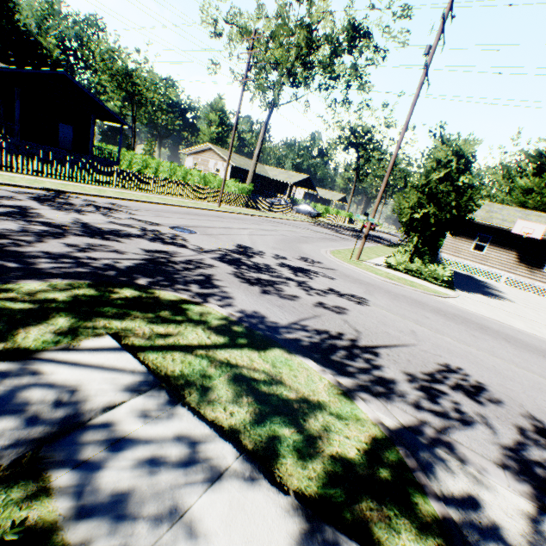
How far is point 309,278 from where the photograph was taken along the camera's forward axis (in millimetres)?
9089

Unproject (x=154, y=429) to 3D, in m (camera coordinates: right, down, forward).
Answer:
(-1.07, 1.42, 2.49)

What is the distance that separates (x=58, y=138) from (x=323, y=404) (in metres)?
34.3

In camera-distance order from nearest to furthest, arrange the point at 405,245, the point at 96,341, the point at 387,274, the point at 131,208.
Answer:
the point at 96,341 → the point at 131,208 → the point at 387,274 → the point at 405,245

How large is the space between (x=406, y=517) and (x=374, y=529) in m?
0.38

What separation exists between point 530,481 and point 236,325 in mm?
4194

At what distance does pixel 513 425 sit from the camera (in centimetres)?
418

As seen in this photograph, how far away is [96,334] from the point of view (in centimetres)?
351

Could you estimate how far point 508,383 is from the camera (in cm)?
553

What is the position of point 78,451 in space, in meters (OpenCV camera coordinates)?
(-1.52, 1.40, 2.14)

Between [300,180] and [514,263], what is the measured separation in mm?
34511

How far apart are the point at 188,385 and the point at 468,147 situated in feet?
47.9

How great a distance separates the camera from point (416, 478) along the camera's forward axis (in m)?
2.73

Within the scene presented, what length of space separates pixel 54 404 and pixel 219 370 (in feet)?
5.35

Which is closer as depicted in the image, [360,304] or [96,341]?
[96,341]

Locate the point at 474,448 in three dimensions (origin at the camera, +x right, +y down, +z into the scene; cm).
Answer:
(254, 221, 348)

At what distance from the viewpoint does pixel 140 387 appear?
2900mm

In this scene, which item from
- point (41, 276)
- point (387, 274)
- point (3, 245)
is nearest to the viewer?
point (41, 276)

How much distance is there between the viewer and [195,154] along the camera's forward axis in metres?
45.5

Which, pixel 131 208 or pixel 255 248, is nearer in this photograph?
pixel 255 248

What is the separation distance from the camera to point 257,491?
222 cm

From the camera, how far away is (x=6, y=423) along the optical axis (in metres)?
2.20

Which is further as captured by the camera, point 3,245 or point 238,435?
point 3,245
